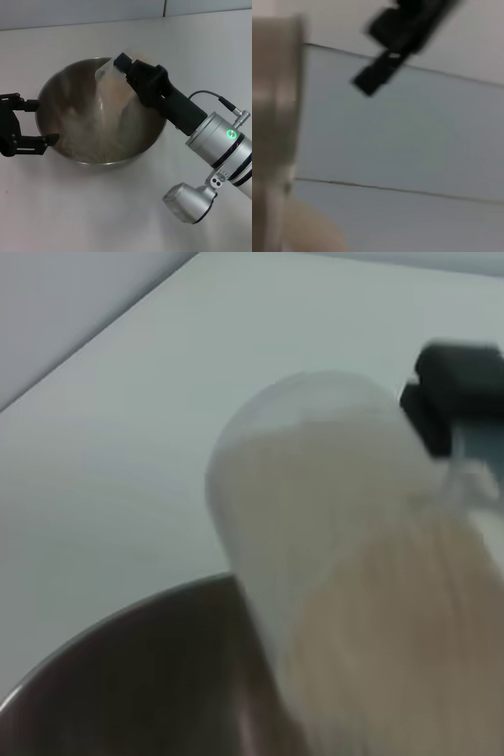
The z-distance from the camera to point <153, 557> is five hundred thirty-four millimetres.
Measured point to point, point <108, 492> and point <187, 587> are two hundred twenty-four millimetres apart.
Along the camera's viewing axis, point <187, 587> is three hundred sixty-six millimetres out.
Point <149, 434> sits six hundred thirty millimetres from the camera.
The picture puts point <335, 319> at a depth of seven hundred fifty millimetres.
The camera is separated from point <252, 261> by eight hundred thirty-seven millimetres.
Along the camera's viewing axis, point <406, 255> is eight hundred twenty-three millimetres out.
